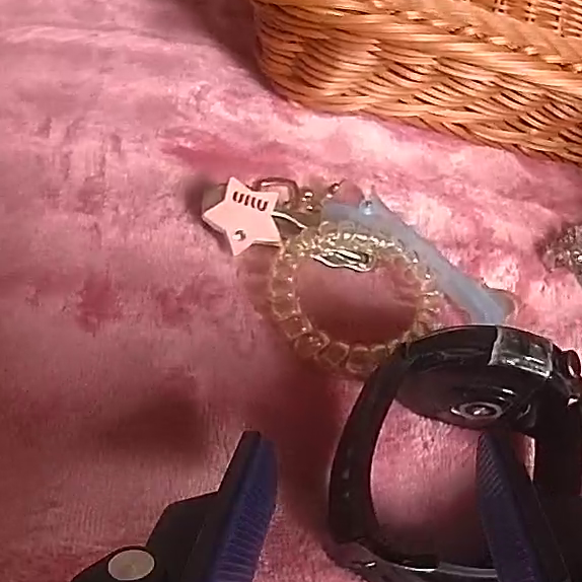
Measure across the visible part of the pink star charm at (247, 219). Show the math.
Real size: about 2.0 cm
Edges: (222, 199), (276, 243)
Size in pixels = sqrt((276 - 222)^2 + (243 - 199)^2) = 70 px
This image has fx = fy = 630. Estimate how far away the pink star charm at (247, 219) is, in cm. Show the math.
Distance from the camera = focal length * real size / size in pixels = 630 * 2.0 / 70 = 18.0 cm
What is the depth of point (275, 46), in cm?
20.7
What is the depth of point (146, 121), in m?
0.198
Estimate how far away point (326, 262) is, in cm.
18.7
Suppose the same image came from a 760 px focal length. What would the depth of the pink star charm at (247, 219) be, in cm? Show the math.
Distance from the camera = focal length * real size / size in pixels = 760 * 2.0 / 70 = 21.7 cm
